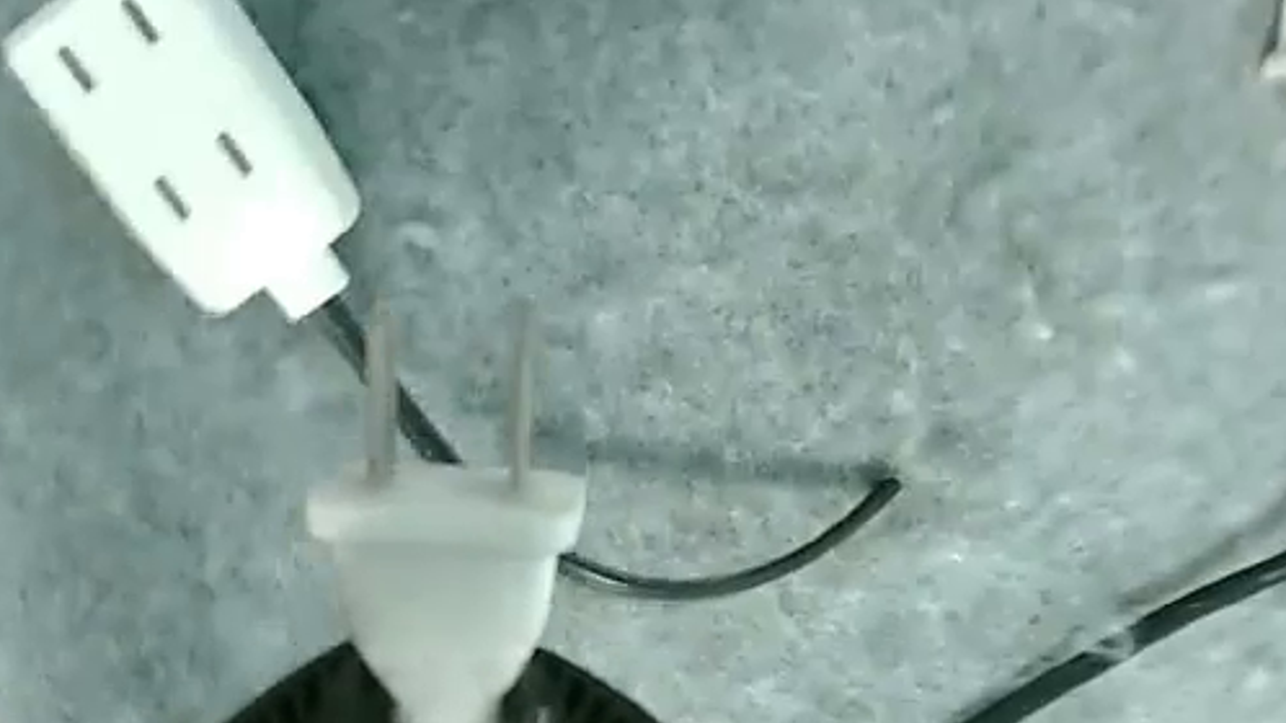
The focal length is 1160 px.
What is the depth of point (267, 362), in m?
0.198
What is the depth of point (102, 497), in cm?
20.2
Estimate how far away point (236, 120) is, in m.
0.168
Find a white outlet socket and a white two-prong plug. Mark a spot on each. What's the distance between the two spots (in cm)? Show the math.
White outlet socket: at (187, 122), depth ≈ 16.8 cm
White two-prong plug: at (445, 582), depth ≈ 11.3 cm
Difference in the image plane ≈ 7.2 cm
Depth difference = 16.8 - 11.3 = 5.5 cm
Distance = √(difference in the image plane² + depth difference²) = √(7.2² + 5.5²) = 9.1 cm
